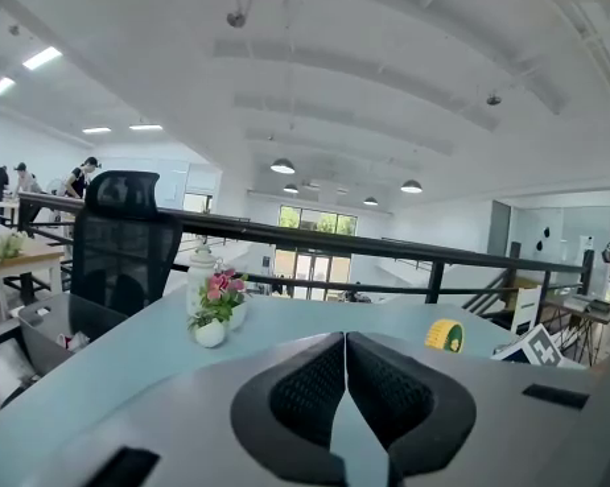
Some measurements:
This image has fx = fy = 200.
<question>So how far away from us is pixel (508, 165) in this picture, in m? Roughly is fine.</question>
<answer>2.7 meters</answer>
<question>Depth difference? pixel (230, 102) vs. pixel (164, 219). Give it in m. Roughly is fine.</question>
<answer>3.0 meters</answer>
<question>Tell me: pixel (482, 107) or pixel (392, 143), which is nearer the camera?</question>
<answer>pixel (482, 107)</answer>
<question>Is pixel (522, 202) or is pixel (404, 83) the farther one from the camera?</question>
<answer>pixel (522, 202)</answer>
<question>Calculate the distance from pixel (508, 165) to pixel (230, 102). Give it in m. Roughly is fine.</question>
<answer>6.1 meters</answer>
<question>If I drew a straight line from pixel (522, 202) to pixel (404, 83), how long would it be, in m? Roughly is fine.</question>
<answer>4.0 meters</answer>
